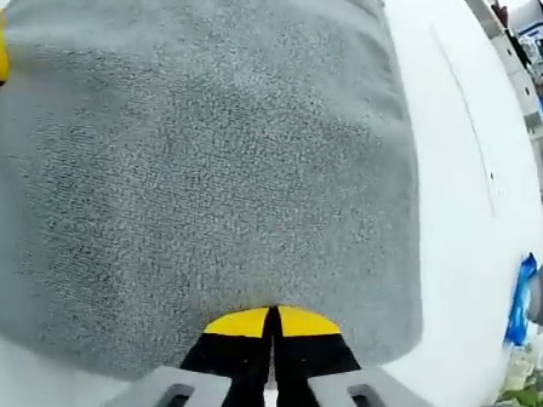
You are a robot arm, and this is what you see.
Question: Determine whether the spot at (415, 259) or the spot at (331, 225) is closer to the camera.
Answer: the spot at (331, 225)

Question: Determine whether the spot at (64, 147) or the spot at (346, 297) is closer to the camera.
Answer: the spot at (64, 147)

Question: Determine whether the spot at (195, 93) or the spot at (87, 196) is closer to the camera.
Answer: the spot at (87, 196)

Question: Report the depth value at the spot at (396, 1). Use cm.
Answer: 23.6 cm

